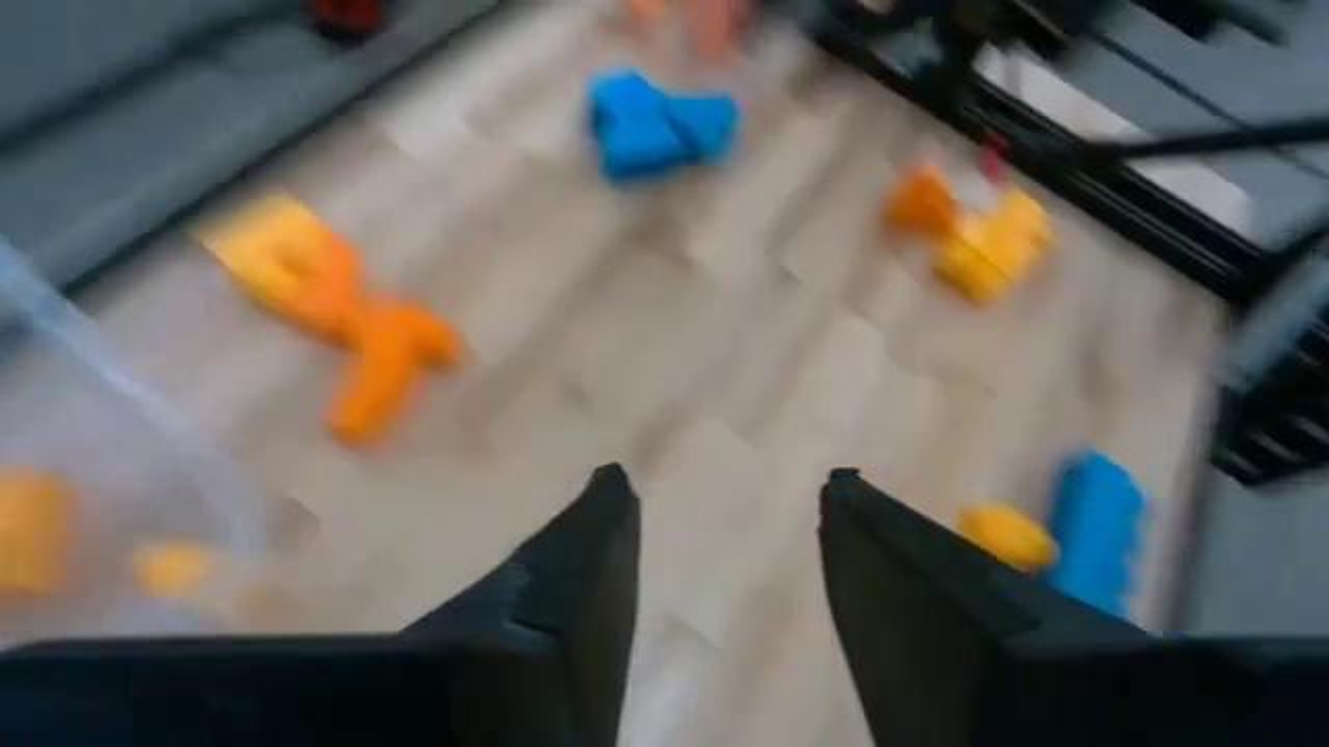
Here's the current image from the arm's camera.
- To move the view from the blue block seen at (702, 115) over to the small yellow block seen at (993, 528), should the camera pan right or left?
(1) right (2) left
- (1) right
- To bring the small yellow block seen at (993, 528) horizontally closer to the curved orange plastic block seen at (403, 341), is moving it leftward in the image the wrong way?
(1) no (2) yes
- (1) no
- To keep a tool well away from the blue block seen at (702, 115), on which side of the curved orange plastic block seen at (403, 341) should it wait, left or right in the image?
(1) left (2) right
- (1) left
